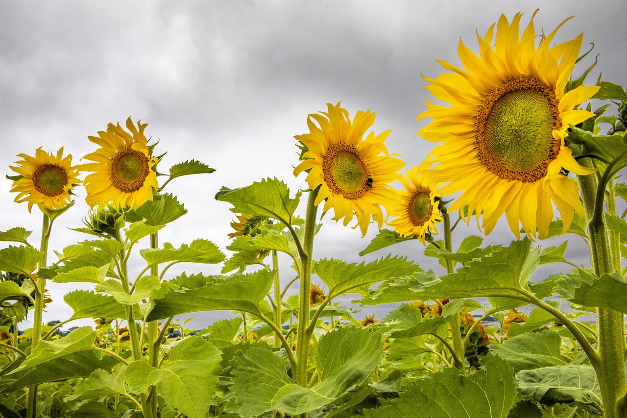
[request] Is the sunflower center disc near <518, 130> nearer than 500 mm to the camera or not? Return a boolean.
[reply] false
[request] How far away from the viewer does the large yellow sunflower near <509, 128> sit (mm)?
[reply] Around 790 mm.
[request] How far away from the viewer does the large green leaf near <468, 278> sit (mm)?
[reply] The large green leaf near <468, 278> sits about 702 mm away.
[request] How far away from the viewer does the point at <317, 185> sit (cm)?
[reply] Approximately 103.7 cm.
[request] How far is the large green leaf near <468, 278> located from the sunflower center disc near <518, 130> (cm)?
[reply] Looks like 23.8 cm.
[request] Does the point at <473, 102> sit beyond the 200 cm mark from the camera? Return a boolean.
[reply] false
